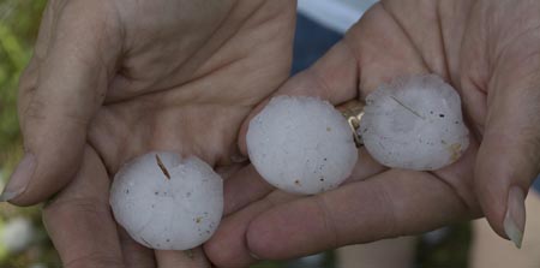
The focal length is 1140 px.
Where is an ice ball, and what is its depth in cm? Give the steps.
Pixel: (167, 201)
Edges: (111, 191), (222, 209)
Size in pixels = sqrt((222 - 111)^2 + (209 - 191)^2) = 112 px
Actual size ≈ 3.9 cm
Depth = focal length * actual size / size in pixels = 1140 * 3.9 / 112 = 39.7 cm
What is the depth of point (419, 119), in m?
0.404
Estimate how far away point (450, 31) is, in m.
0.423
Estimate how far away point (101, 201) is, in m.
0.390
